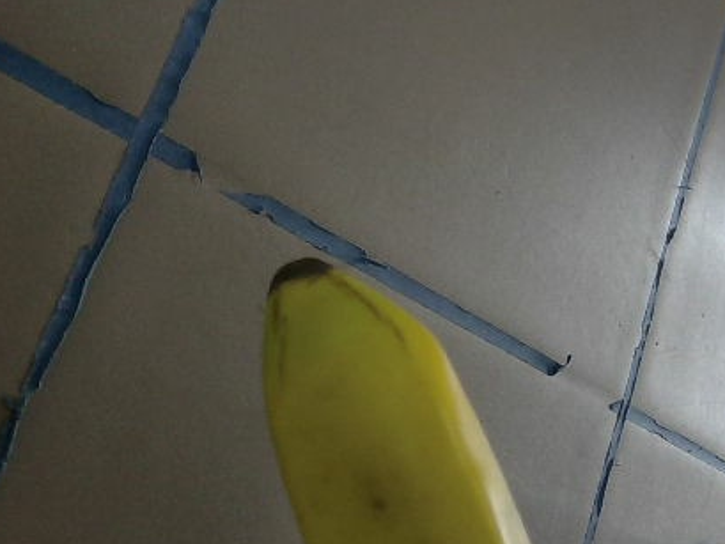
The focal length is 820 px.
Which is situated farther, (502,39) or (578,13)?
(578,13)

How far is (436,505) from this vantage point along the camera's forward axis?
150 mm

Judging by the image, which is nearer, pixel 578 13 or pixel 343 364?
pixel 343 364

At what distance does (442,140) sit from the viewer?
43.7 centimetres

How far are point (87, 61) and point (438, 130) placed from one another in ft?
0.612

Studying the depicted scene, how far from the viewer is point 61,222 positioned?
31.2 centimetres

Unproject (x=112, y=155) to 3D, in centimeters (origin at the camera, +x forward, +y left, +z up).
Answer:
(32.2, 9.5, 4.5)

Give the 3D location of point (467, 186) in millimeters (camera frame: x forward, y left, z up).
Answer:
(452, -58, 47)

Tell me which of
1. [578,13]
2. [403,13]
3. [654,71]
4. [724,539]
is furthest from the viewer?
[724,539]

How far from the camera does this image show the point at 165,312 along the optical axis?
1.120 feet

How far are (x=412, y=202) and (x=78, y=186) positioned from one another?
171mm

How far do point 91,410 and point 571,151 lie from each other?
12.88 inches

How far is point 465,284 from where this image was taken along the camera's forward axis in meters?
0.457

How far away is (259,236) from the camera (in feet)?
1.205

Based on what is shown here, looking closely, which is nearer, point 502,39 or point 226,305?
point 226,305

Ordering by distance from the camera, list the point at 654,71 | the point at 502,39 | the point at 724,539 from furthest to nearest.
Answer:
the point at 724,539 > the point at 654,71 > the point at 502,39

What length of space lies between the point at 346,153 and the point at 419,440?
10.12 inches

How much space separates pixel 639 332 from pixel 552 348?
105 millimetres

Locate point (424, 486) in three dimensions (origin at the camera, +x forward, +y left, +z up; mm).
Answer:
(151, -11, -39)

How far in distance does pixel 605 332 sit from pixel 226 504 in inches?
11.69

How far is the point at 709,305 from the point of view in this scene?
0.649 metres

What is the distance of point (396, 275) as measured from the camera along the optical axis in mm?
422

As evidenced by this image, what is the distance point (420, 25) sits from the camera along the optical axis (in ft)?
1.379
